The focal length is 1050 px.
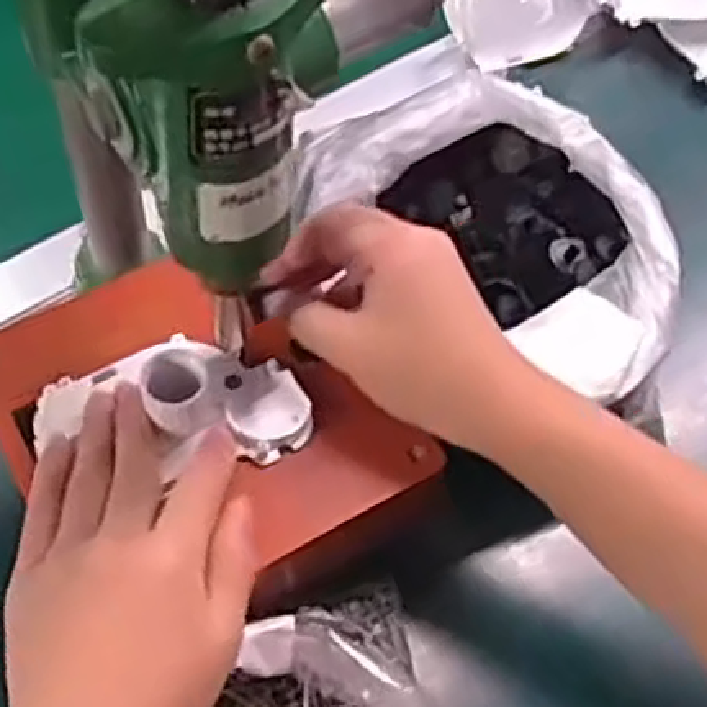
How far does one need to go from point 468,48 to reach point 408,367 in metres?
0.321

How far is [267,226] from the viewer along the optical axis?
1.103ft

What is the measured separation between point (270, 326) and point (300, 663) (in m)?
0.134

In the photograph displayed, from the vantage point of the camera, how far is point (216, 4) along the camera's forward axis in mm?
271

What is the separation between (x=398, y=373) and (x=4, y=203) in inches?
16.98

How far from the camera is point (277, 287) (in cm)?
42.4

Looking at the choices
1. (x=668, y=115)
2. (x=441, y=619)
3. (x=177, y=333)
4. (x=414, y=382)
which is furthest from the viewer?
(x=668, y=115)

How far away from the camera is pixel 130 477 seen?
0.393 m

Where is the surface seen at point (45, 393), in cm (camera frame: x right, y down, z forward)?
(-12.6, 1.6, 42.6)

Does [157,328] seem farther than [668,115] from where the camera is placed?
No

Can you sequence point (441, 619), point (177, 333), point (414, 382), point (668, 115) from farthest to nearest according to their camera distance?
point (668, 115) > point (441, 619) > point (177, 333) > point (414, 382)

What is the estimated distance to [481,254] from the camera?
52.2 cm

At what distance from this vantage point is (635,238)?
0.505 metres

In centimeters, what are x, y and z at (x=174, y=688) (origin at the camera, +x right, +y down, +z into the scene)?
(-5.9, 10.9, 34.8)

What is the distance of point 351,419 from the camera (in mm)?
431

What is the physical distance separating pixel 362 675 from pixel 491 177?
259mm

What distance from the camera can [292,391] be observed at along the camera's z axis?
430mm

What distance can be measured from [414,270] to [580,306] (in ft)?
0.365

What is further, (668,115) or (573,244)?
(668,115)

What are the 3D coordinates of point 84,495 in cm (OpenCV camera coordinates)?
(-9.9, 5.2, 38.6)

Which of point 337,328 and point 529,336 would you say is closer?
point 337,328

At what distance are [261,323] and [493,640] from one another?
19.0 centimetres

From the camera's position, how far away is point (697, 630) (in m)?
0.393
